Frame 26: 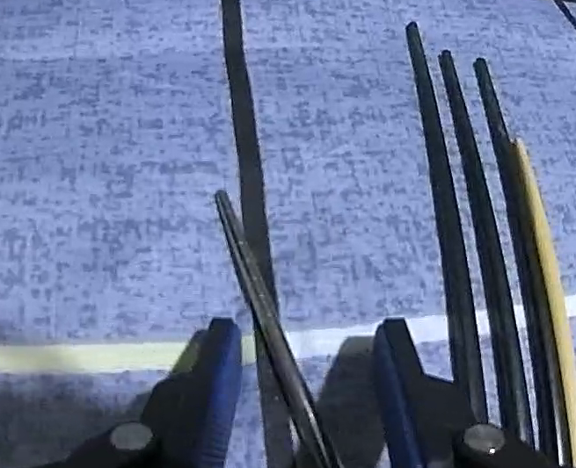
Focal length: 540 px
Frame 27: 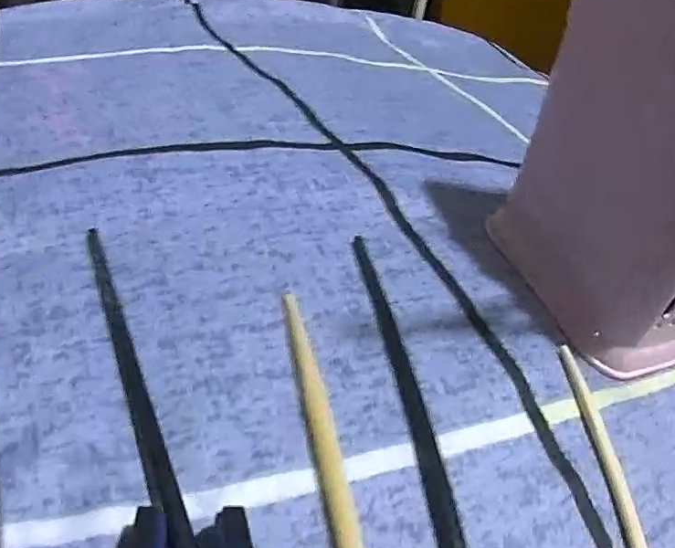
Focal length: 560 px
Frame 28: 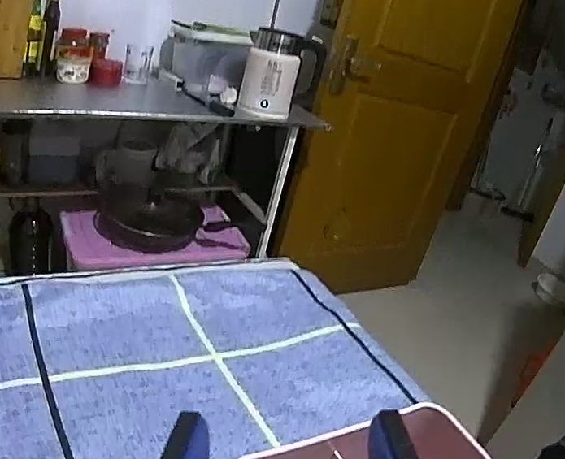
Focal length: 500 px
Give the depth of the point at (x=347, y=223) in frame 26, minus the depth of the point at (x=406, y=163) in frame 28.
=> -1.679 m
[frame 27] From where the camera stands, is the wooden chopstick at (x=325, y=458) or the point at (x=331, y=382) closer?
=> the wooden chopstick at (x=325, y=458)
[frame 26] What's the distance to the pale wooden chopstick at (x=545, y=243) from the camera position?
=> 0.153 m
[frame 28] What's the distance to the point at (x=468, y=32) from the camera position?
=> 1.648 m
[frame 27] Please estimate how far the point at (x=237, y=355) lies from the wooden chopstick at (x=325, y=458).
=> 0.040 m
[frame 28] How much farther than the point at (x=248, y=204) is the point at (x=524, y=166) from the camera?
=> 2.139 m
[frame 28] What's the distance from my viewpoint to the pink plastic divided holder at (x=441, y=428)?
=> 0.274 m
